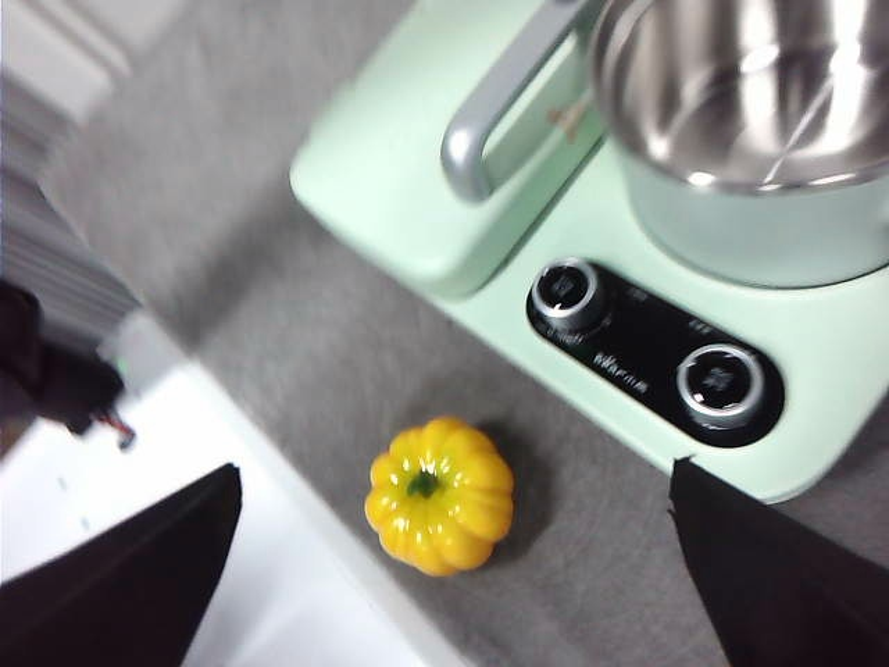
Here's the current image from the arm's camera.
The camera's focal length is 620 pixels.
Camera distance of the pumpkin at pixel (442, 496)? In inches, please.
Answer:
About 12.6 inches.
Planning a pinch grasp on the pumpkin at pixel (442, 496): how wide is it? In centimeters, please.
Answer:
Just about 7.8 centimeters.
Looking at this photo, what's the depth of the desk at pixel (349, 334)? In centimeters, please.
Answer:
45.3 centimeters, roughly.
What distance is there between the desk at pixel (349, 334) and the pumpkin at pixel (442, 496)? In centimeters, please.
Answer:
~17.2 centimeters
